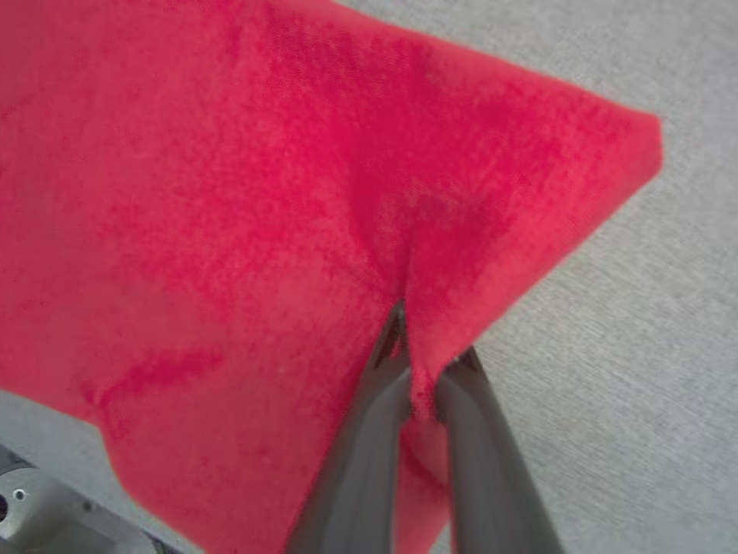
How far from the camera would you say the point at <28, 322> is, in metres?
0.140 metres
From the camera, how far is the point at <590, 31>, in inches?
5.5 inches
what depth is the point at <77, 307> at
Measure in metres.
0.138 metres
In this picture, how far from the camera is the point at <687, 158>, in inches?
5.4 inches
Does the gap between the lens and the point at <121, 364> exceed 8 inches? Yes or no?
no
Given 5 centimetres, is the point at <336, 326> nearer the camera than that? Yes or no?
no
